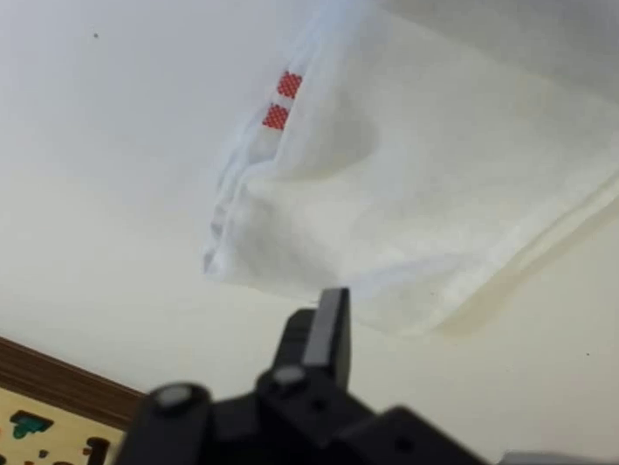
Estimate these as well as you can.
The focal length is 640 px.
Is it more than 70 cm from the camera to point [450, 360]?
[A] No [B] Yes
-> [A] No
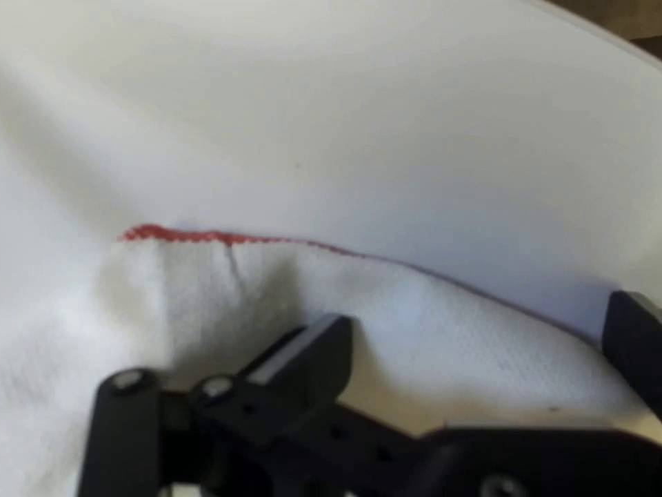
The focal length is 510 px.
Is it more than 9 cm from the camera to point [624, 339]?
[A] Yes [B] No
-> [A] Yes
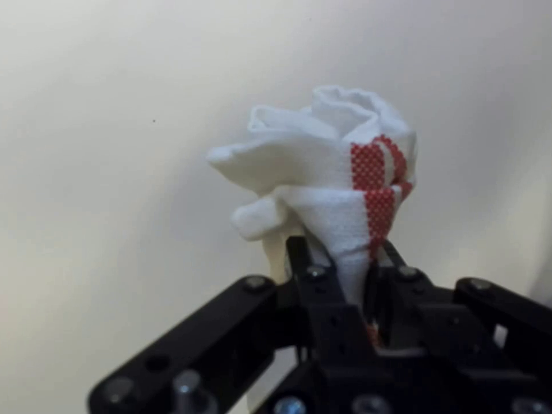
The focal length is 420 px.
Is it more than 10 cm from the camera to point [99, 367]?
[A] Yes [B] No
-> [A] Yes
